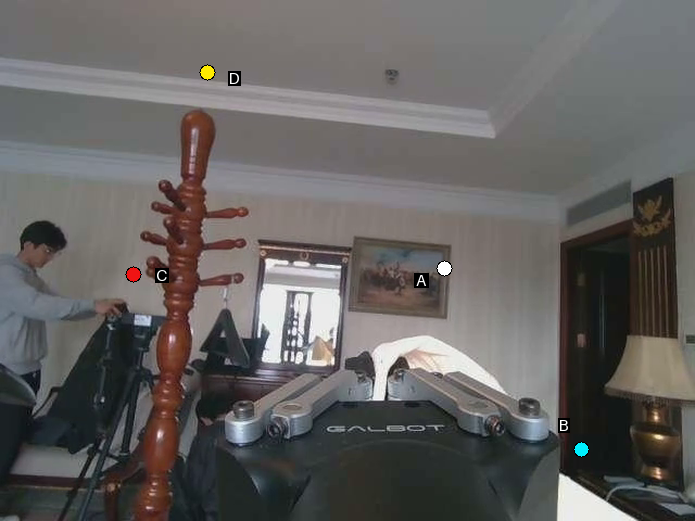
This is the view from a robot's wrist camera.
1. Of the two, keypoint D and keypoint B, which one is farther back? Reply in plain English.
The farther one is keypoint B.
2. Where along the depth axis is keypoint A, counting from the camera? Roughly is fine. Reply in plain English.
I'd say 12 ft.
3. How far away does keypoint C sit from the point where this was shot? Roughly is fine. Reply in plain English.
Close to 11 ft.
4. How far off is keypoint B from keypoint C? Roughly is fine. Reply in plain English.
About 12 ft, straight-line.
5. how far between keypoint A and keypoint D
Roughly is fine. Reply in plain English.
They're about 7 ft apart.
